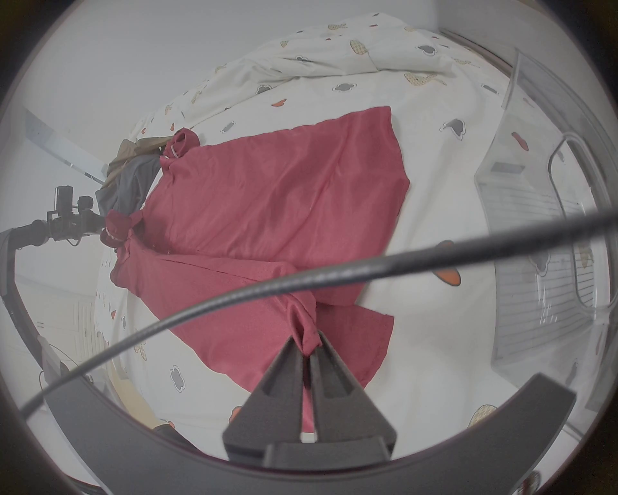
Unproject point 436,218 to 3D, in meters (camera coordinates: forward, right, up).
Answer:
(0.139, 0.126, 0.029)

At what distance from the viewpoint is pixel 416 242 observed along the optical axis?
0.457 feet

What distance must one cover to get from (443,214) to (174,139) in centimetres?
57.6

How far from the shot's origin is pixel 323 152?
19.0cm

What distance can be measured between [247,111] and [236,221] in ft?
1.092

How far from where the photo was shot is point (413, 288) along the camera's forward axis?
13.0cm

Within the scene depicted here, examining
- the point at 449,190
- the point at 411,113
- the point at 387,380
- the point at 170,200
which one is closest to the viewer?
the point at 387,380

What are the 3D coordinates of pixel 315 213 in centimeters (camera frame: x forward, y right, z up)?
(16.6, 0.7, 3.5)

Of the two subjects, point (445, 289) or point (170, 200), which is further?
point (170, 200)

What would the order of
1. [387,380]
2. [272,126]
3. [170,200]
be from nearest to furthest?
[387,380], [272,126], [170,200]

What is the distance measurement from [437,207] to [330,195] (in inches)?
4.41

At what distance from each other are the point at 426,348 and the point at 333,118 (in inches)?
12.35

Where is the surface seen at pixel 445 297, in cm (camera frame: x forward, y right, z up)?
(11.8, 12.1, -4.4)

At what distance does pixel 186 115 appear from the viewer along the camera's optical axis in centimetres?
46.4

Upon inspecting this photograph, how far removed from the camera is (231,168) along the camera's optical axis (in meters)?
0.252

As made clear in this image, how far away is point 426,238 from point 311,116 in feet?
0.845

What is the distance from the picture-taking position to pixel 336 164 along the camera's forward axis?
0.177 meters

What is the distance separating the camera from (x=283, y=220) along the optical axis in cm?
18.4

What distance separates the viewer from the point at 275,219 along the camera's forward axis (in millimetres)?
187

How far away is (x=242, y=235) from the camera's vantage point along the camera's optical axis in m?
0.195

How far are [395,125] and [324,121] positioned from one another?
0.101 metres

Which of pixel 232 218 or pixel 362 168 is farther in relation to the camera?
pixel 232 218

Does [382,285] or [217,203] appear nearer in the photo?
[382,285]
